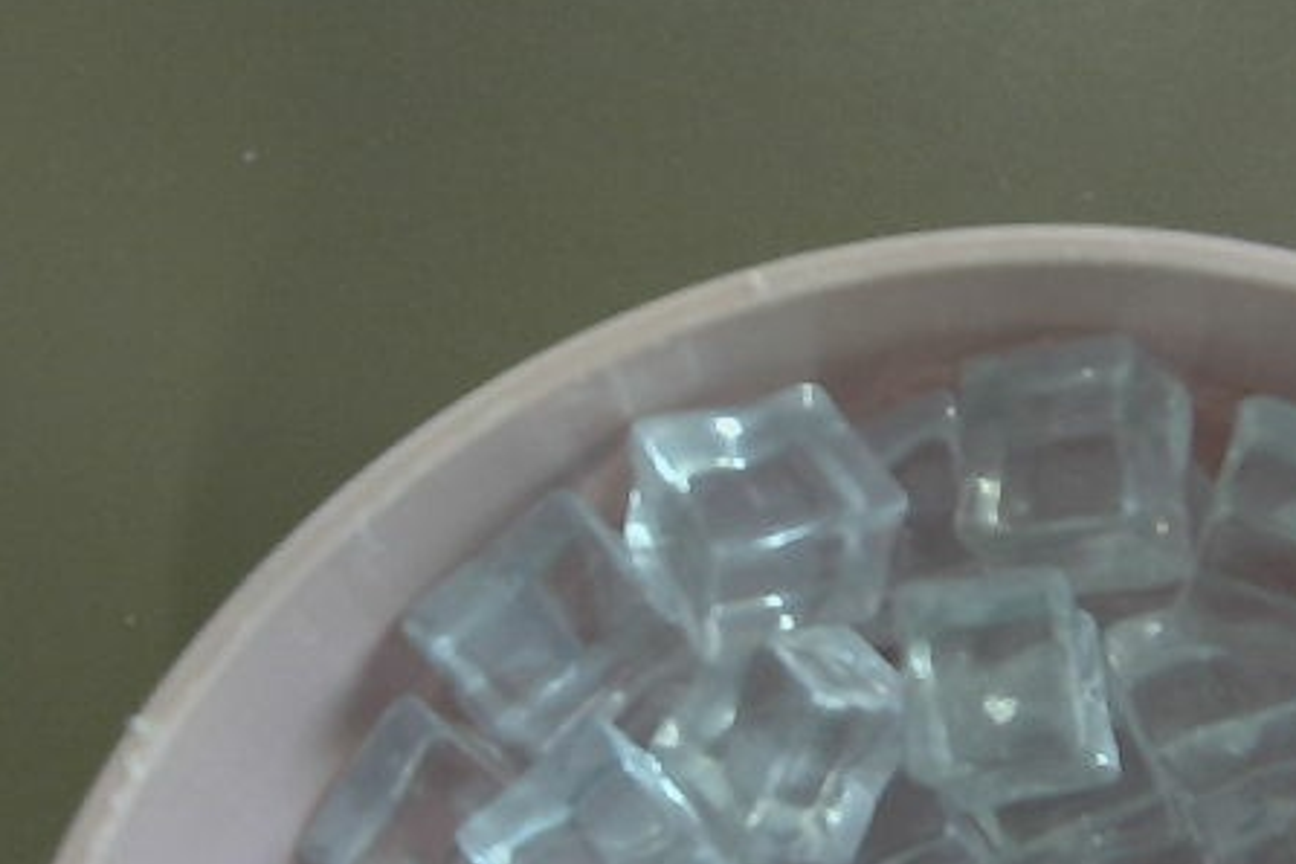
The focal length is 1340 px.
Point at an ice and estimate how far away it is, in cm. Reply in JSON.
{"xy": [763, 514], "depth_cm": 15.1}
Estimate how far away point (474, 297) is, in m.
0.223
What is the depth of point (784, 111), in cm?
22.5
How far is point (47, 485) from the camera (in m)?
0.221
